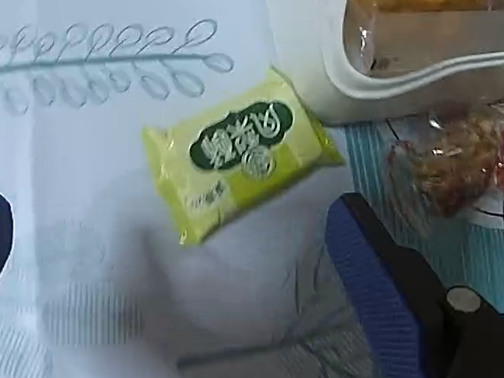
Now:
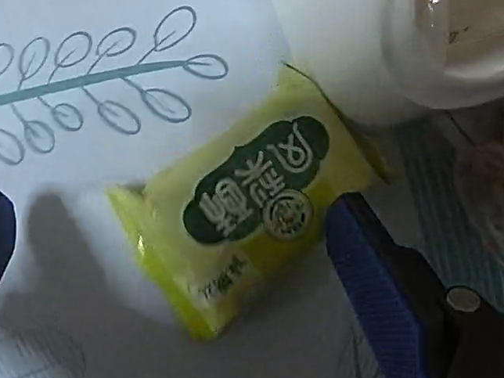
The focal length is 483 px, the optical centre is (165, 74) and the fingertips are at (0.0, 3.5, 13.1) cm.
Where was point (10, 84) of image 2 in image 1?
[82, 52]
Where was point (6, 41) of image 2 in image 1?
[82, 22]
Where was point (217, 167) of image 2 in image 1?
[216, 122]
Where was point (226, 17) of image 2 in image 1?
[237, 31]
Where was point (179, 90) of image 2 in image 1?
[198, 74]
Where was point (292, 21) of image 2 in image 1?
[280, 40]
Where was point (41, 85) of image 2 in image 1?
[104, 57]
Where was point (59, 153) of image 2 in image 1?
[111, 103]
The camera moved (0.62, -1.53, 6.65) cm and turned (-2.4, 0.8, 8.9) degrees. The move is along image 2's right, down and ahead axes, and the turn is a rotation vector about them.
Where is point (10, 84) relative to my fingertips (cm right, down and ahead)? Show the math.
Match in image 1: (82, 52)
Lens distortion: small
Without the rotation = (82, 52) rotated by (2.4, -0.8, -8.9) degrees = (71, 45)
Disparity in x = 71 - 10 = 61 px
Pixels from centre = 71 - 165 = -94 px
Depth = (focal length * move right - pixels from centre * move ahead) / disparity = (483 * 0.62 - (-94) * 6.65) / 61 = (299.46 - (-625.1)) / 61 = 924.56 / 61 = 15.2 cm
Right of the camera: about -5.0 cm
Down from the camera: about 0.3 cm
Offset = (right, down, depth) - fingertips = (-5.0, 0.3, 15.2) - (0.0, 3.5, 13.1) = (-5.0, -3.2, 2.1) cm
Would closing now pinch that exact spot? no
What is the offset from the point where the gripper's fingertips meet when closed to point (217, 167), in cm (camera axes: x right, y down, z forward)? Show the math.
Match in image 1: (216, 122)
Lens distortion: small
Without the rotation = (216, 122) rotated by (2.4, -0.8, -8.9) degrees = (214, 94)
Disparity in y = 94 - 167 = -73 px
Pixels from centre = 94 - 74 = 20 px
Depth = (focal length * move down - pixels from centre * move ahead) / disparity = (483 * (-1.53) - 20 * 6.65) / (-73) = (-738.99 - 133) / (-73) = -871.99 / (-73) = 11.9 cm
Right of the camera = (x - centre x) * depth / focal length = (217 - 165) * 11.9 / 483 = 1.3 cm
Down from the camera = (y - centre y) * depth / focal length = (167 - 74) * 11.9 / 483 = 2.3 cm
Offset = (right, down, depth) - fingertips = (1.3, 2.3, 11.9) - (0.0, 3.5, 13.1) = (1.3, -1.2, -1.2) cm
Would closing now pinch that exact spot? maybe
